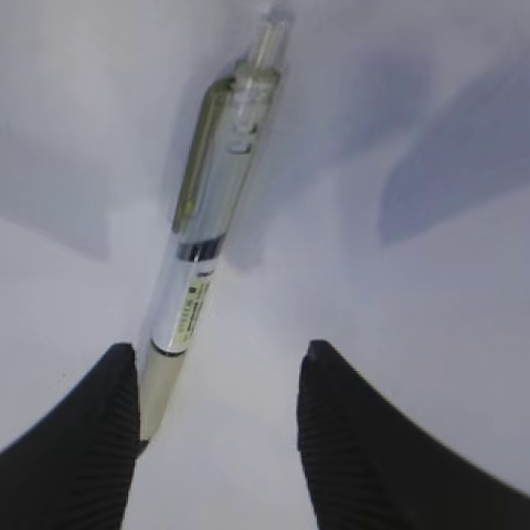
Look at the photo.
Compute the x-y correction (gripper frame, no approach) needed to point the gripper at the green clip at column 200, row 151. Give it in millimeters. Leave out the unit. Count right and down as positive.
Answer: [-3, -39]
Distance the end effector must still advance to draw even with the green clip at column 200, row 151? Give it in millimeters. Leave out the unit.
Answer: 31
